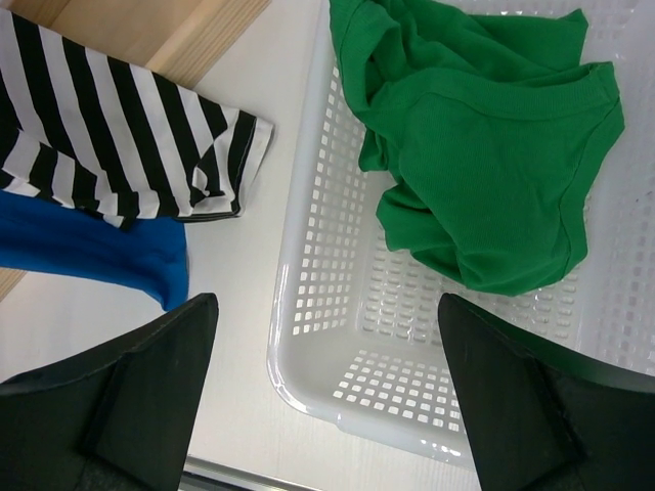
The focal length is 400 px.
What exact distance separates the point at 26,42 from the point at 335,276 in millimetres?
375

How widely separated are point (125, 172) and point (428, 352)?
1.125 feet

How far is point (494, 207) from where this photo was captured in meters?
0.28

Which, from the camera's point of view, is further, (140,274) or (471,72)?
(140,274)

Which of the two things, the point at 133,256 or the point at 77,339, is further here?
the point at 77,339

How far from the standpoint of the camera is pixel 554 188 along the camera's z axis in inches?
11.75

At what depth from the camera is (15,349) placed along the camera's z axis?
526 millimetres

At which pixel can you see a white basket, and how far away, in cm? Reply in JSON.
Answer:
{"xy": [338, 390], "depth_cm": 29.7}

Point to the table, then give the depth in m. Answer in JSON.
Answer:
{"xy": [237, 271], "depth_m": 0.426}

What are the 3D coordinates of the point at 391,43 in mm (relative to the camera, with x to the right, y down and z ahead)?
(45, -157, 303)

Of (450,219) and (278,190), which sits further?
(278,190)

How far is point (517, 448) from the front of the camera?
0.288 ft

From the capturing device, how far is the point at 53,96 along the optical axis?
0.39 metres

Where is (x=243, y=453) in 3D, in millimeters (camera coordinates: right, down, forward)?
(-93, 214, 419)

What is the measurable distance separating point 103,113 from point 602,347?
1.637 feet

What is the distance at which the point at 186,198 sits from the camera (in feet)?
1.31

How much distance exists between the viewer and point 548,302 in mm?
328

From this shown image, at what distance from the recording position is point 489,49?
30.0 cm

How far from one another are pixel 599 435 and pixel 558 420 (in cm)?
1.1
